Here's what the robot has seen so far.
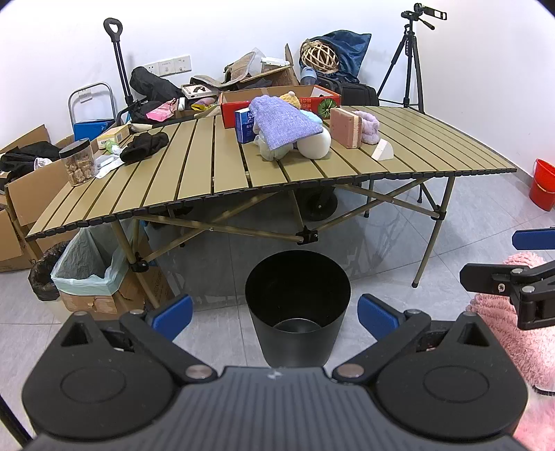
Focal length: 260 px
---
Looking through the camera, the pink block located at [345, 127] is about 0.488 meters away.
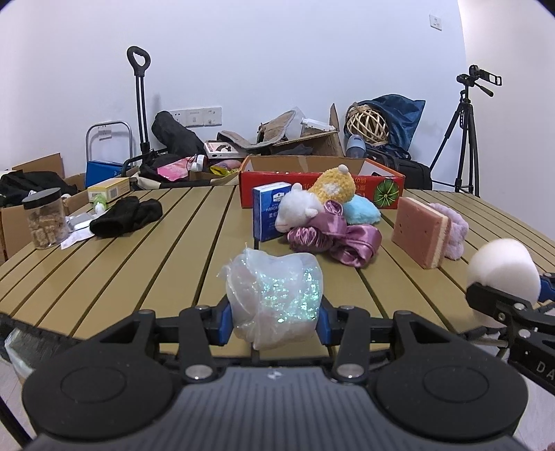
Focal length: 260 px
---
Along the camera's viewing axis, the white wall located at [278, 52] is 1.000 meters out.
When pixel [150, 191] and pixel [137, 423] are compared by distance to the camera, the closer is pixel [137, 423].
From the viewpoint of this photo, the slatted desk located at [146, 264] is 0.302 meters away.
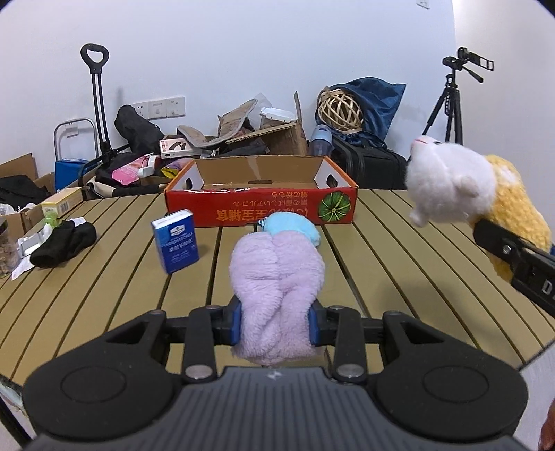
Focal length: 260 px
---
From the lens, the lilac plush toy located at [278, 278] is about 0.132 meters away.
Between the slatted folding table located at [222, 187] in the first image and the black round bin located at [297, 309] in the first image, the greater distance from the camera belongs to the black round bin.
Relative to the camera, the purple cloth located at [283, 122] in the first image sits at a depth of 0.408 meters.
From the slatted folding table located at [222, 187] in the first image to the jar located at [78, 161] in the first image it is 0.392 meters.
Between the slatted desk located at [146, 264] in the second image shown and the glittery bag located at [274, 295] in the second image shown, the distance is 0.245 meters.
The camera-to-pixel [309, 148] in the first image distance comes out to 0.444 meters.
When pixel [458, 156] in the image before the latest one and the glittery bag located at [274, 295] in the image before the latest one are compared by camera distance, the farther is pixel [458, 156] in the image before the latest one.
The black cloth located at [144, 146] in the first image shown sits 0.516 meters from the camera.
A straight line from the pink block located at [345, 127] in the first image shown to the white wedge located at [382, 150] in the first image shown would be 0.095 meters long.
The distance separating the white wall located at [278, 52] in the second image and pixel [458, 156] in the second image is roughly 1.170 meters.
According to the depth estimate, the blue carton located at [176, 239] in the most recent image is 0.315 meters from the camera.
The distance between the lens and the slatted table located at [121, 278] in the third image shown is 0.317 meters.
